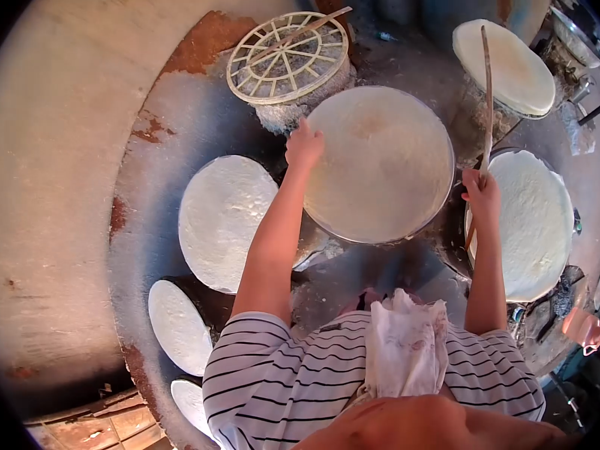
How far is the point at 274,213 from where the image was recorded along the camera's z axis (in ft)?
1.293

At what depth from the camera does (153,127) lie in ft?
2.226

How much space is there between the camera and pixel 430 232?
2.616 ft

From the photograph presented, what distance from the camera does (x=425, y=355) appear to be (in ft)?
0.572

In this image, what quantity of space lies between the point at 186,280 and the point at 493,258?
0.845 metres

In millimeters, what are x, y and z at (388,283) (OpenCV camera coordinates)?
(506, 339, 1223)

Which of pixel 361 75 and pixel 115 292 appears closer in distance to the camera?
pixel 115 292

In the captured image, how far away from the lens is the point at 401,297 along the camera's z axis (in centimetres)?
33.1

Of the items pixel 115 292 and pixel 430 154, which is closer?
pixel 430 154

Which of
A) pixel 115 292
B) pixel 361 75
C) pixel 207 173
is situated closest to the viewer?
pixel 207 173

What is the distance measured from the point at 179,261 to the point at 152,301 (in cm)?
26.6

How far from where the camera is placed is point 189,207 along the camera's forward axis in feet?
2.119

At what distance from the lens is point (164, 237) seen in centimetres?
89.2

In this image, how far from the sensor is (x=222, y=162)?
23.86 inches

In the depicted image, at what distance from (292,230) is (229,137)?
0.797 metres

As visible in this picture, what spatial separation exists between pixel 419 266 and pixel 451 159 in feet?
3.028

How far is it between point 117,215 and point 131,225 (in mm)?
79

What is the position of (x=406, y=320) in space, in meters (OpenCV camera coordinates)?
(0.128, 0.118, 0.241)

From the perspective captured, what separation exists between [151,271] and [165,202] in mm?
311

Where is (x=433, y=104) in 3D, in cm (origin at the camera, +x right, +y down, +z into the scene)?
(87.5, -78.9, 117.9)

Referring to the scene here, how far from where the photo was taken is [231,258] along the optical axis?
582 mm

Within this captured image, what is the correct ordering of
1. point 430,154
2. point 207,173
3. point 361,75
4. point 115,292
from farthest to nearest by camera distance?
1. point 361,75
2. point 115,292
3. point 207,173
4. point 430,154

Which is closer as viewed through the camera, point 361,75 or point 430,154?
point 430,154
